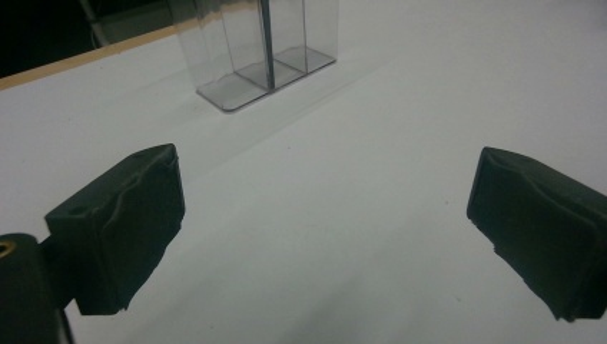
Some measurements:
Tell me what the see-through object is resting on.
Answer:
a white tabletop
distance the point at <99, 148> and the holder at pixel <261, 50>
Roughly is fine. Write numbers in words.
Answer:
Fourteen centimetres
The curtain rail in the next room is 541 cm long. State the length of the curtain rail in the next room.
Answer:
541 cm
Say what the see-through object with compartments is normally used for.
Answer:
holding and sorting small items
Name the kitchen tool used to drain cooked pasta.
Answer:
a colander
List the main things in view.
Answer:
clear divided container, white table, two dark gripper fingers
